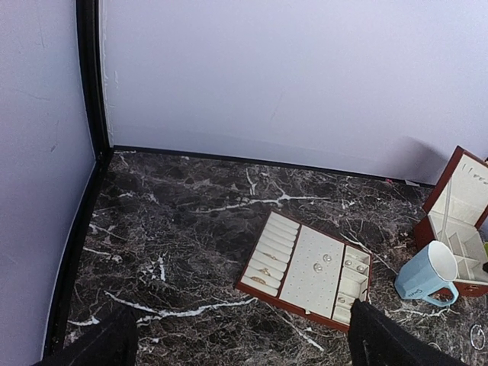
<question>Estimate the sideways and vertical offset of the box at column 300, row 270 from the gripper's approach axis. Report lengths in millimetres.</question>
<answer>right 95, then down 191</answer>
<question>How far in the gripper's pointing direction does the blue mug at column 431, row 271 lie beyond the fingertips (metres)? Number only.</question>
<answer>0.179</answer>
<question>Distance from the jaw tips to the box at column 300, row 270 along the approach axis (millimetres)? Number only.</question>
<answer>236</answer>
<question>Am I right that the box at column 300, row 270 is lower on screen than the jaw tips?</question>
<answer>no</answer>
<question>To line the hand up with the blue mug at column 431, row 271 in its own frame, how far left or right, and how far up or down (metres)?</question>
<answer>right 0.307, then down 0.172</answer>
